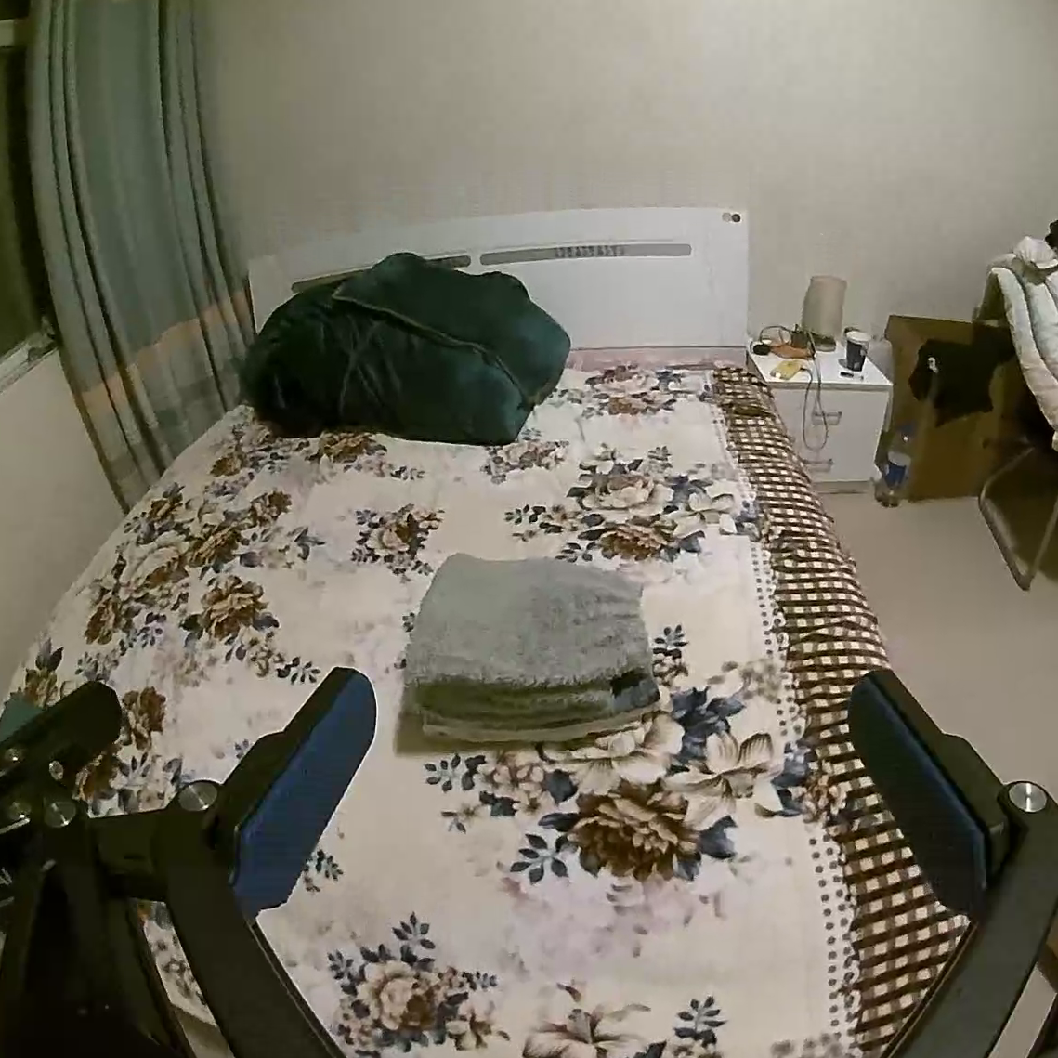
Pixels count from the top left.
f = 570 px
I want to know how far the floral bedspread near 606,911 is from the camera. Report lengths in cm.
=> ~53.2 cm
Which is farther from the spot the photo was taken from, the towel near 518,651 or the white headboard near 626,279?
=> the white headboard
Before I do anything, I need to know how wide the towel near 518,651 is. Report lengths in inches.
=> ~11.7 in
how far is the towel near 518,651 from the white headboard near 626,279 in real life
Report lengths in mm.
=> ~1453 mm
